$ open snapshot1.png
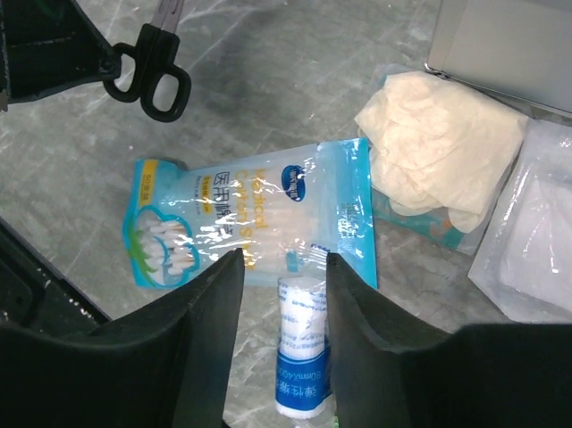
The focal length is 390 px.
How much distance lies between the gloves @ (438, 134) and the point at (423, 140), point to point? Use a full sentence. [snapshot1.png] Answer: In the real scene, the gloves @ (438, 134) and the point at (423, 140) are separated by 0.009 m, point to point.
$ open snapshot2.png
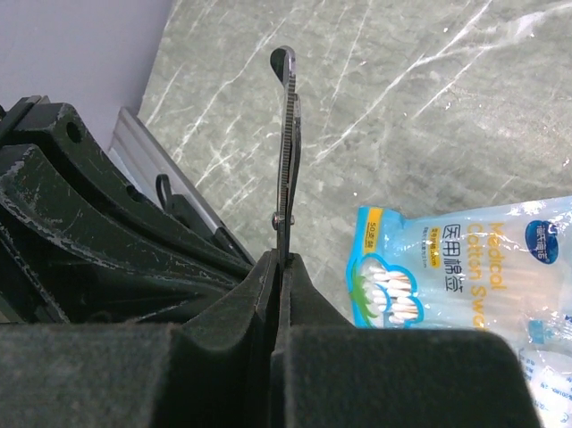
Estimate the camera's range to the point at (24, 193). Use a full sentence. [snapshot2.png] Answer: Judging by eye, the point at (24, 193) is 0.110 m from the camera.
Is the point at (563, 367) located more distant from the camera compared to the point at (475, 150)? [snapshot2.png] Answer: no
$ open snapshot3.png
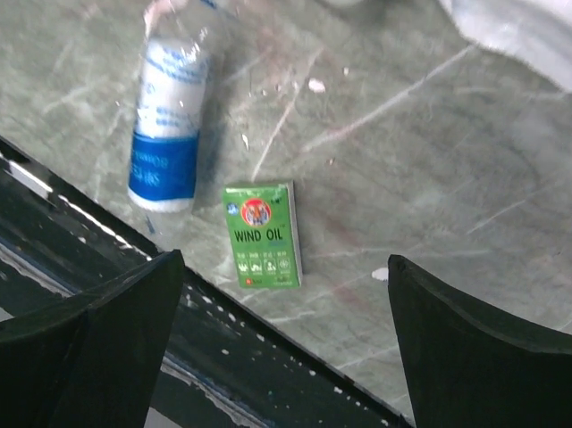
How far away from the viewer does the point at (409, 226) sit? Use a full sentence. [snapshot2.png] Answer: The scene depth at the point at (409, 226) is 0.250 m.
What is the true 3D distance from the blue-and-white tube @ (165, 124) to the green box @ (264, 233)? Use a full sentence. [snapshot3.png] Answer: The direct distance between the blue-and-white tube @ (165, 124) and the green box @ (264, 233) works out to 0.071 m.
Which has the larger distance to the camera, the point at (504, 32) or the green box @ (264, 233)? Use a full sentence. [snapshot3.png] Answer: Of the point at (504, 32) and the green box @ (264, 233), the one farther from the camera is the green box @ (264, 233).
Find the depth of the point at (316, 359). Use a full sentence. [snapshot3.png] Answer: Looking through the camera, the point at (316, 359) is about 0.246 m away.
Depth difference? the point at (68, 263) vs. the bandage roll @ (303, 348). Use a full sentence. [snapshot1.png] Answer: Compared with the bandage roll @ (303, 348), the point at (68, 263) is farther from the lens by 0.083 m.
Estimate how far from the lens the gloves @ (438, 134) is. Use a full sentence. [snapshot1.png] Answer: The estimated depth of the gloves @ (438, 134) from the camera is 0.213 m.
